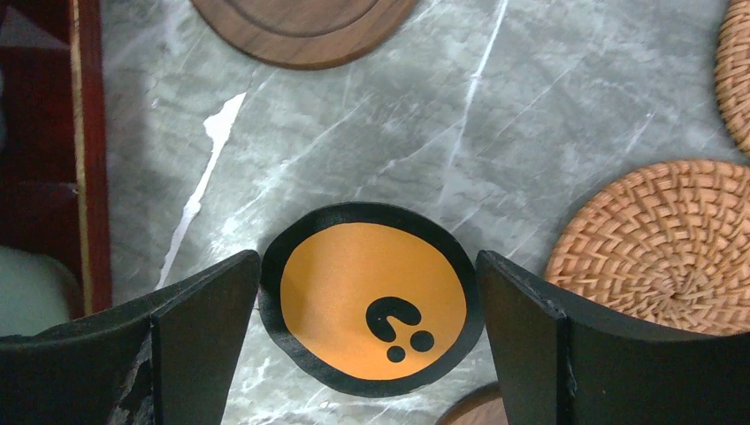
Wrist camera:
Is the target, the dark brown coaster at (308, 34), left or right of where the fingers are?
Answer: left
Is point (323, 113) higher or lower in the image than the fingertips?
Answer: higher
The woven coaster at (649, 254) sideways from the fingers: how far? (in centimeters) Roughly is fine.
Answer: right 11 centimeters
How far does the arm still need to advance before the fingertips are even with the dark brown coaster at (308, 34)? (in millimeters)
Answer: 51 millimeters
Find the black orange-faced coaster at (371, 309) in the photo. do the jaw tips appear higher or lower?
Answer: higher
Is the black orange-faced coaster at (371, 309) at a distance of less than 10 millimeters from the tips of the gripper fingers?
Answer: no
